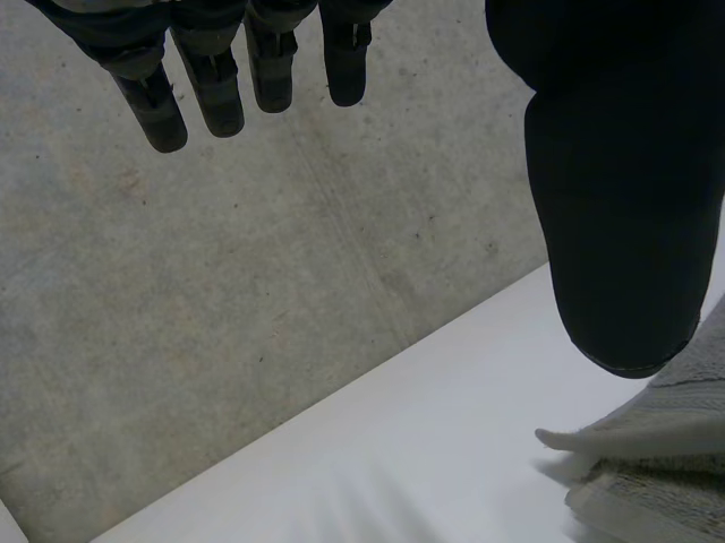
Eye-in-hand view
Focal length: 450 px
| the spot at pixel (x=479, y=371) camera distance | 54.7 cm |
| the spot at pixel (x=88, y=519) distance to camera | 59.1 cm |
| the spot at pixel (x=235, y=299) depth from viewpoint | 64.9 cm |
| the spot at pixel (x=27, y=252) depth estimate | 57.8 cm |
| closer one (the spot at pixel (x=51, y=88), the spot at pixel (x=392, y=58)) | the spot at pixel (x=51, y=88) |
